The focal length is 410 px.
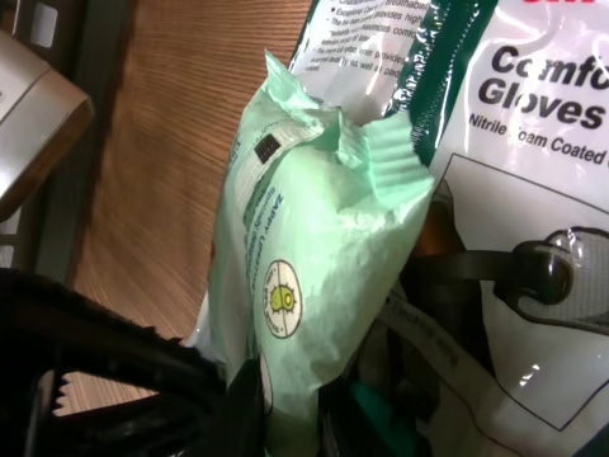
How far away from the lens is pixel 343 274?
0.067m

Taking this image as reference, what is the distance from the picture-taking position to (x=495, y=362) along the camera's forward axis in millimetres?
84

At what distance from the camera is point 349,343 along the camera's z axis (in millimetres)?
72

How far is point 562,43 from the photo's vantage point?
0.267 ft

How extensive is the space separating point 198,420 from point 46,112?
106 millimetres

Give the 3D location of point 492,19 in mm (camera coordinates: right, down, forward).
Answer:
(42, -46, 92)

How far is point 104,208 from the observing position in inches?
11.98

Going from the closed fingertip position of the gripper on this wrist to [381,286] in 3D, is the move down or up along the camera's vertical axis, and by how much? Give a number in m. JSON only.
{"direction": "up", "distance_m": 0.025}

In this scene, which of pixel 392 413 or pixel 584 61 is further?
pixel 392 413

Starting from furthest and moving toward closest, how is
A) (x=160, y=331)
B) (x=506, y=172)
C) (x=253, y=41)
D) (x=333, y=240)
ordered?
(x=160, y=331)
(x=253, y=41)
(x=506, y=172)
(x=333, y=240)

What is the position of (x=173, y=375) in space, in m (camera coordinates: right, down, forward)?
(-0.042, 0.047, 0.129)

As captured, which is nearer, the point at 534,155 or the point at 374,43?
the point at 534,155

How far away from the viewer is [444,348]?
0.093 meters

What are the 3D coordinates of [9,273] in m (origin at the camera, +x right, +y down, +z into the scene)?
(-0.094, 0.014, 0.127)

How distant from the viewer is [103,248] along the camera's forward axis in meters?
0.299

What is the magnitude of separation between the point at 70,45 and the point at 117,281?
176mm

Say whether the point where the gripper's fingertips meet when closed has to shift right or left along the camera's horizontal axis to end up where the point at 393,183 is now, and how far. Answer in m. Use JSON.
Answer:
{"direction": "right", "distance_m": 0.019}

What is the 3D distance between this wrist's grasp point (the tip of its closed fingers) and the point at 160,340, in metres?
0.067

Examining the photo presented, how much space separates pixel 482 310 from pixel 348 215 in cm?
4.1

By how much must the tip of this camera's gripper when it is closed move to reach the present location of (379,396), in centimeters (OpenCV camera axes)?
(2.3, 0.8, 1.1)

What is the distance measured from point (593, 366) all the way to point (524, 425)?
1.7 cm

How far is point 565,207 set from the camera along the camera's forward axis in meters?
0.080

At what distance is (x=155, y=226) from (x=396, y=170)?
196 mm

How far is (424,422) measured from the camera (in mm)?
94

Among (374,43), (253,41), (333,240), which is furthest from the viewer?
(253,41)
